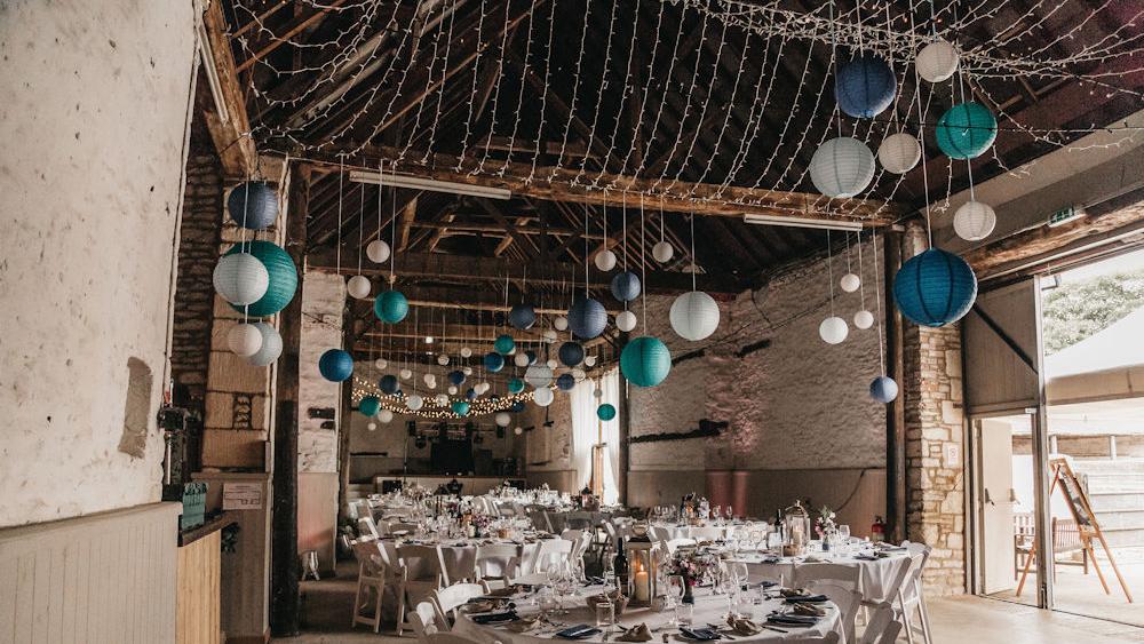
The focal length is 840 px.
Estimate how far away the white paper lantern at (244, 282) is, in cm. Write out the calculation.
Endpoints: (212, 279), (269, 279)
True size ≈ 28.2 cm
Size in the image = 269 - 212 = 57 px
Distance = focal length × true size / size in the image = 840 × 28.2 / 57 = 415.6 cm
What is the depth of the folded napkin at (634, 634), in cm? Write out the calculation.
Endpoints: (615, 639), (652, 637)
True size ≈ 14.4 cm
Size in the image = √((652 - 615)² + (639 - 637)²) = 37 px
Distance = focal length × true size / size in the image = 840 × 14.4 / 37 = 326.9 cm
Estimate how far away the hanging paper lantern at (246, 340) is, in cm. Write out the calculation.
Endpoints: (226, 340), (262, 340)
True size ≈ 21.0 cm
Size in the image = 262 - 226 = 36 px
Distance = focal length × true size / size in the image = 840 × 21.0 / 36 = 490.0 cm
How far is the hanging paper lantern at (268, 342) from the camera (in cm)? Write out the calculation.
Endpoints: (266, 321), (266, 366)
True size ≈ 29.5 cm
Size in the image = 366 - 321 = 45 px
Distance = focal length × true size / size in the image = 840 × 29.5 / 45 = 550.7 cm
